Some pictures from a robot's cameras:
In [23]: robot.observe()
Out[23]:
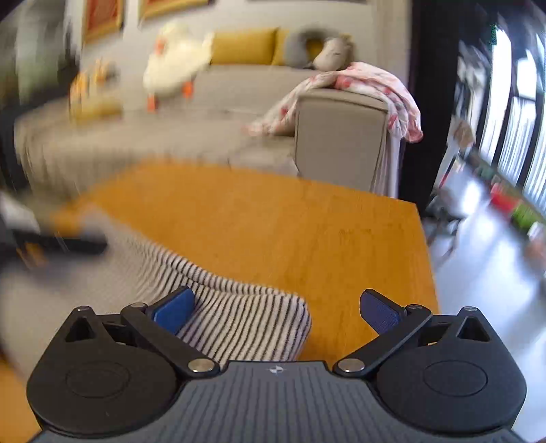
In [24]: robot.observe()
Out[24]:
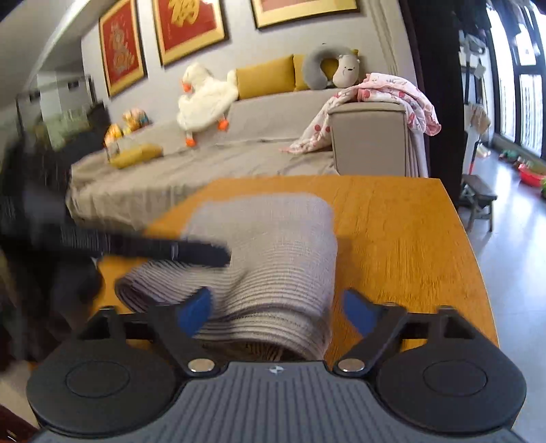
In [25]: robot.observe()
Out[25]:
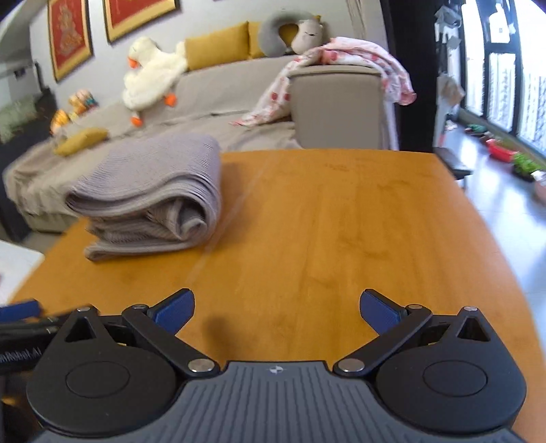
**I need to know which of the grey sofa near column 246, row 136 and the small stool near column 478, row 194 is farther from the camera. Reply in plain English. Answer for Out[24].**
My answer is the grey sofa.

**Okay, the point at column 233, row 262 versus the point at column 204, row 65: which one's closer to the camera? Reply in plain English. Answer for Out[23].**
Going with the point at column 233, row 262.

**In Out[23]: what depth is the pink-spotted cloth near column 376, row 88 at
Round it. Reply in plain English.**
It's roughly 63 cm from the lens.

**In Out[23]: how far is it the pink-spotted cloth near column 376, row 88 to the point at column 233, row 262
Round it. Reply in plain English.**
Roughly 68 cm in a straight line.

